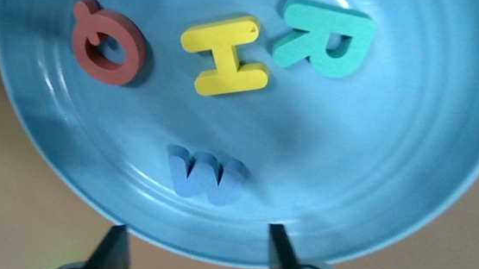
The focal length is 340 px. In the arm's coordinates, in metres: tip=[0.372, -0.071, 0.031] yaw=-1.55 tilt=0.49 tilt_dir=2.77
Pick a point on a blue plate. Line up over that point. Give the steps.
Blue plate: pixel (355, 159)
Spot straight below the gripper: (209, 199)
Gap right in the picture ≈ 0.070 m
Gap up in the picture ≈ 0.039 m
Picture right, in the arm's axes = (cos(yaw), sin(yaw)) = (cos(-1.55), sin(-1.55)) = (0.021, -1.000)
Picture up, in the arm's axes = (-sin(yaw), cos(yaw)) = (1.000, 0.021)
Move = gap right × picture right + gap up × picture up = 0.070 × (0.021, -1.000) + 0.039 × (1.000, 0.021) = (0.040, -0.069) m
New position = tip + move = (0.372, -0.071) + (0.040, -0.069) = (0.412, -0.140) m
Distance to move = √(0.040² + (-0.069)²) = 0.080 m
Lined up already (within 0.02 m)? 0.080 ≥ 0.02, so no
